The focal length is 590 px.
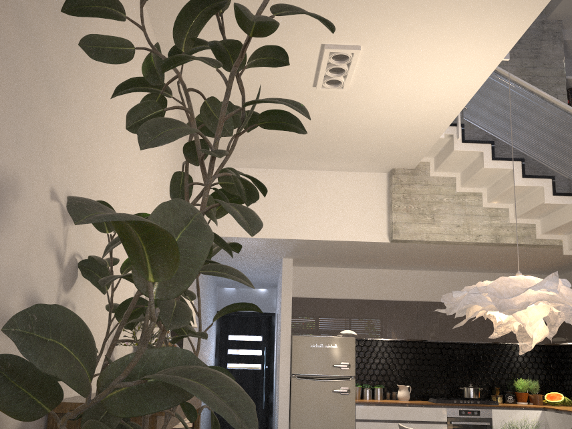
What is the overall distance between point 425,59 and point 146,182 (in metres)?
2.21

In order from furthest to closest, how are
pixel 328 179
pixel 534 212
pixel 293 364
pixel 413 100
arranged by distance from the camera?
1. pixel 293 364
2. pixel 328 179
3. pixel 534 212
4. pixel 413 100

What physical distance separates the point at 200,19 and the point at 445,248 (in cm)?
551

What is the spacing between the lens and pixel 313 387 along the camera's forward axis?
7.42 meters

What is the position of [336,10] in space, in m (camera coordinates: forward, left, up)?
(3.86, -0.32, 1.29)

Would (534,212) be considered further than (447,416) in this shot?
No

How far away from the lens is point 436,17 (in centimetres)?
392

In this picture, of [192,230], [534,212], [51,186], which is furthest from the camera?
[534,212]

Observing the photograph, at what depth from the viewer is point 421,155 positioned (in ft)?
20.8

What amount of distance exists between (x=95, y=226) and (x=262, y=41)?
89.5 inches

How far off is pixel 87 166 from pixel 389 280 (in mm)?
6470

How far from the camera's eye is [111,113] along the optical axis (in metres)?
3.05

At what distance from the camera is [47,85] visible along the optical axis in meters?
2.14

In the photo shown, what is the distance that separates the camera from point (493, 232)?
6.64 metres

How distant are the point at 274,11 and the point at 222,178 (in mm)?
568

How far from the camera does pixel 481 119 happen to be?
599cm

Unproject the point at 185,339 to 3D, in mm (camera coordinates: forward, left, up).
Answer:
(6325, 1091, -1352)

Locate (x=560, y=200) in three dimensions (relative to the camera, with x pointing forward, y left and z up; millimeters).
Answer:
(5873, -2680, 136)

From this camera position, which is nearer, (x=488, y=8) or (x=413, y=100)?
(x=488, y=8)

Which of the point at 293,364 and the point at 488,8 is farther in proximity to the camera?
the point at 293,364

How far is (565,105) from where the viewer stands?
6053 millimetres

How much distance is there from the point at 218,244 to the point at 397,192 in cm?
504

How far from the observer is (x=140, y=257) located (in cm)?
93
